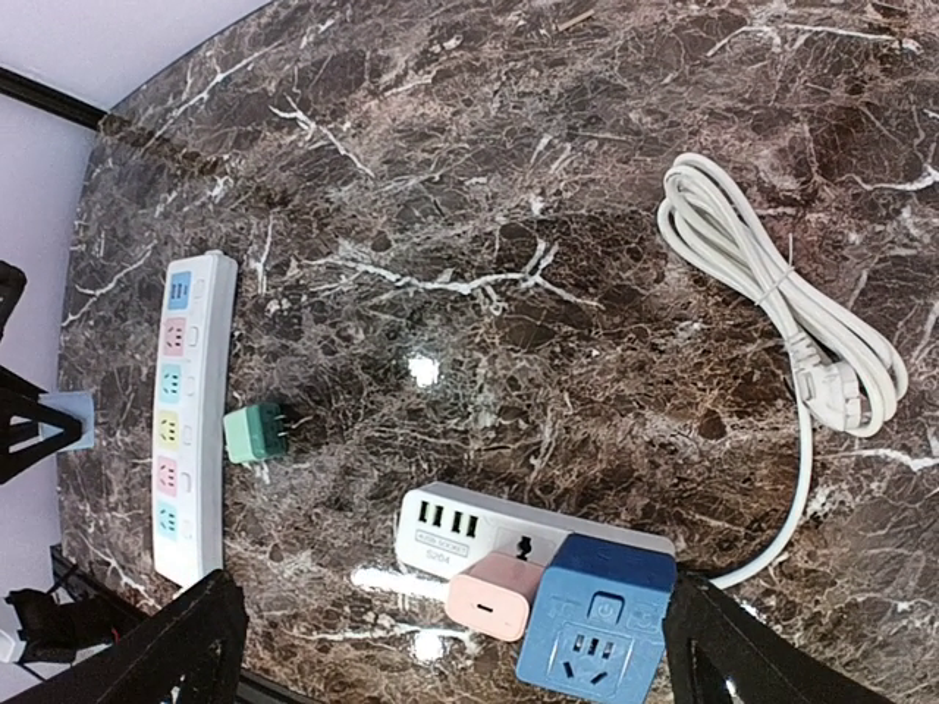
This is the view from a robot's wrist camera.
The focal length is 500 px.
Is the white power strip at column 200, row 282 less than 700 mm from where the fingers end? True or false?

True.

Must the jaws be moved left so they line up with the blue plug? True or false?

False.

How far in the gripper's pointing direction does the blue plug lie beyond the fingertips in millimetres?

49

